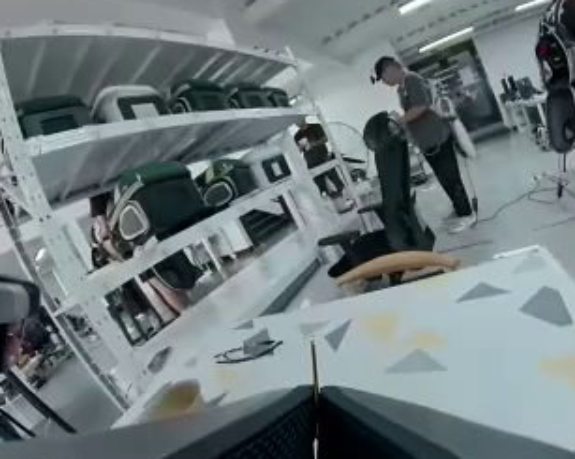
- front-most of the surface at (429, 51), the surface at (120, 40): surface at (120, 40)
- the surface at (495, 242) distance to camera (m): 1.72
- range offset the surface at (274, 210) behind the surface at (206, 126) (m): 4.33
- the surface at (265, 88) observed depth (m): 1.75
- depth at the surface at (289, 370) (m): 0.39
